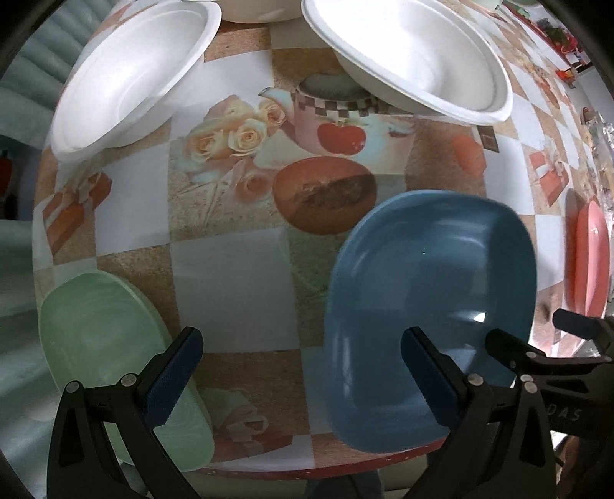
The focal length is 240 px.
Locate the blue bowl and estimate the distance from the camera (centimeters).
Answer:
(429,307), 12.2 centimeters

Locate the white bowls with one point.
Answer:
(414, 58)

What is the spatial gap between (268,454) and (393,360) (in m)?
0.11

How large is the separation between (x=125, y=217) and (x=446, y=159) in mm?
205

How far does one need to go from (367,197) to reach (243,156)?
7.0cm

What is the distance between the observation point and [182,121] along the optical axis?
0.11 m

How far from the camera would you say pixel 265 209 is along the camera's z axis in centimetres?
11.6

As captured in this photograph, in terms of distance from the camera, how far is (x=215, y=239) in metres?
0.12

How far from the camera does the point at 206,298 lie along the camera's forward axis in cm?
11.7

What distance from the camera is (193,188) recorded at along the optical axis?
114 millimetres

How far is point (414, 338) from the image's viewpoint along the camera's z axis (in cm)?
8.9

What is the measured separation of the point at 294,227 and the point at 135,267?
0.10 meters

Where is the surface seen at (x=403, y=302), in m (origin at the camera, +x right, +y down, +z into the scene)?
(0.057, 0.024, 0.121)

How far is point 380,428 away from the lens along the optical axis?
0.378 ft

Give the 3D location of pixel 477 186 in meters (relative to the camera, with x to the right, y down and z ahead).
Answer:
(0.119, -0.049, 0.120)

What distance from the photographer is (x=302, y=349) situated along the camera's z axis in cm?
12.0
